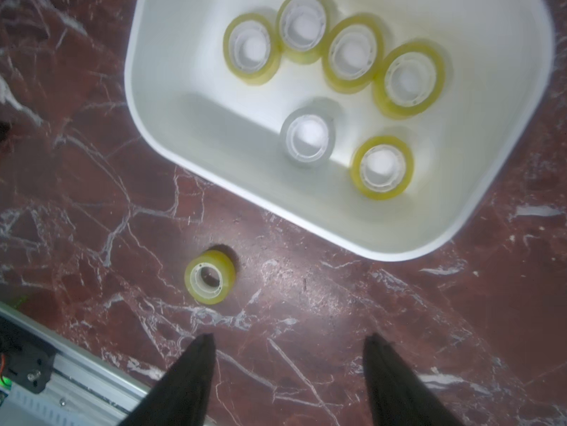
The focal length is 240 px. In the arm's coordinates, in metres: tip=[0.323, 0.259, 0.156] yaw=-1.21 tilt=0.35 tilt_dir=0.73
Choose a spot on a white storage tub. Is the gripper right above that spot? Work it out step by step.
White storage tub: pixel (209, 120)
Going straight down, the gripper lands at: (307, 243)
Error right in the picture ~ -0.092 m
Error up in the picture ~ 0.108 m
Picture right, in the arm's axes = (cos(yaw), sin(yaw)) = (cos(-1.21), sin(-1.21)) = (0.353, -0.936)
Picture up, in the arm's axes = (-sin(yaw), cos(yaw)) = (0.936, 0.353)
Move = error right * picture right + error up * picture up = -0.092 * (0.353, -0.936) + 0.108 * (0.936, 0.353) = (0.069, 0.124) m
New position = tip + move = (0.323, 0.259) + (0.069, 0.124) = (0.392, 0.383) m
Length of the move = sqrt(0.069**2 + 0.124**2) = 0.142 m
Lined up (within 0.02 m)? 0.142 >= 0.02, so no
